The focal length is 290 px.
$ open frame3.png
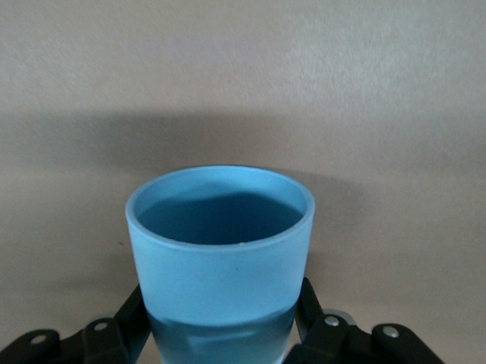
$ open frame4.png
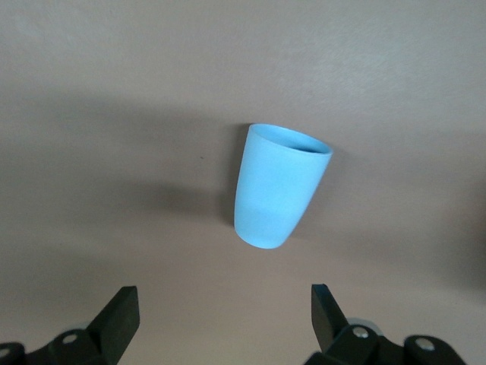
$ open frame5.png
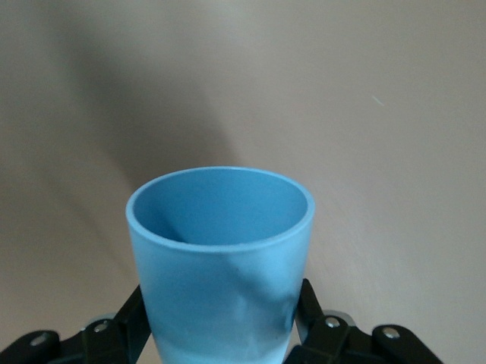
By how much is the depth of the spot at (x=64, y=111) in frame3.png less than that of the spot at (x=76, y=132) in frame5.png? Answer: 4.9 inches
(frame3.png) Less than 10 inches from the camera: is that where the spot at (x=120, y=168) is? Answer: yes
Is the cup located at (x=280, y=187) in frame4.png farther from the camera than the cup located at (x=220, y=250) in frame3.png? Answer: yes
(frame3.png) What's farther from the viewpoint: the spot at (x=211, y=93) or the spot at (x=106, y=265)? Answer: the spot at (x=106, y=265)
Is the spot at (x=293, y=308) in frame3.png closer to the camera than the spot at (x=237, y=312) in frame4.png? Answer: yes
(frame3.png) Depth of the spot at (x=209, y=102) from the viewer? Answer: 5.6 inches
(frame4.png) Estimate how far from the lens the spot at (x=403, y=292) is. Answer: 13.3 inches
